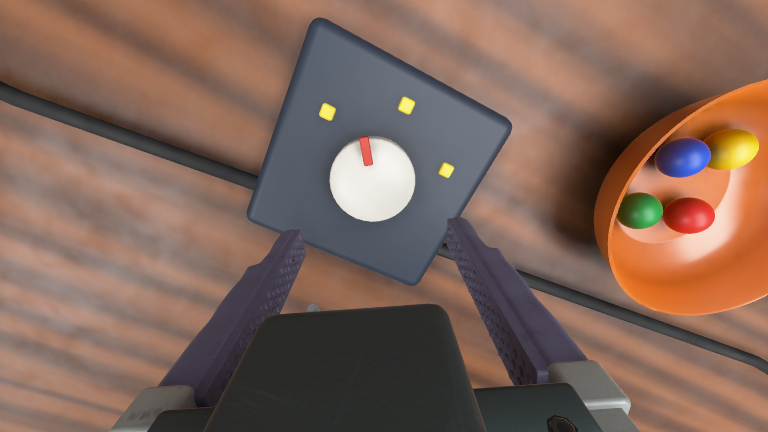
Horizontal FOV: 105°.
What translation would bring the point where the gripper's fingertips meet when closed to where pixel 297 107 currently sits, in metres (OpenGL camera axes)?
(-0.055, 0.087, -0.039)

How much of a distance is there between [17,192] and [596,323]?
1.759 feet

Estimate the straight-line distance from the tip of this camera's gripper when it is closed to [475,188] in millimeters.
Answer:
106

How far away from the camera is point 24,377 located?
0.317 metres

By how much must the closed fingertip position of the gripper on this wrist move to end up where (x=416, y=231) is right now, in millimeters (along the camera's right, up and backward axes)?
(31, -1, -75)

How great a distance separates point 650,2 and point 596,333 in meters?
0.290

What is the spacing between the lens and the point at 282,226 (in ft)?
0.785

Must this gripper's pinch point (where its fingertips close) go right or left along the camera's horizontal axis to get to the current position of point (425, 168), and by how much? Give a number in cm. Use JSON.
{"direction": "right", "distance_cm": 3.6}

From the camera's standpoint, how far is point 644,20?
0.678ft

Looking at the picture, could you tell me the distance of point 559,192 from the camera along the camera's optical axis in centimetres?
25.2

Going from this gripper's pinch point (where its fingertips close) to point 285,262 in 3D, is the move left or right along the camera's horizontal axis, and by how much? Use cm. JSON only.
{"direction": "left", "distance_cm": 4.0}

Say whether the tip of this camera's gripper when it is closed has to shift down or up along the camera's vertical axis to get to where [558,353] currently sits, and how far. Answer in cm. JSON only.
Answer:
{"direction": "down", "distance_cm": 2.3}

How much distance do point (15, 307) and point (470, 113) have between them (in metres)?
0.450

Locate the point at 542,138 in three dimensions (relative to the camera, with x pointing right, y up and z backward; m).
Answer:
(0.125, 0.061, -0.235)

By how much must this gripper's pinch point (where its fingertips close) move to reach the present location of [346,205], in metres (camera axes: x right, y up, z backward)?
(-0.021, 0.019, -0.041)

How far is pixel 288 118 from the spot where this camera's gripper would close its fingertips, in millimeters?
110

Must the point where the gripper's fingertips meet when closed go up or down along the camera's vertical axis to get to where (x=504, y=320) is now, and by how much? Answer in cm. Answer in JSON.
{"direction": "down", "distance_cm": 2.0}

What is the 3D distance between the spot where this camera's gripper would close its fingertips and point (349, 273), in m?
0.120

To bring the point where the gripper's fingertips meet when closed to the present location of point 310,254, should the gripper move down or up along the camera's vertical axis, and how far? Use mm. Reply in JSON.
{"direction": "down", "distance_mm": 23}

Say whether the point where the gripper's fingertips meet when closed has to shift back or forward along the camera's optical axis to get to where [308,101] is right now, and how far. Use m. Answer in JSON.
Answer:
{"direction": "forward", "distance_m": 0.037}
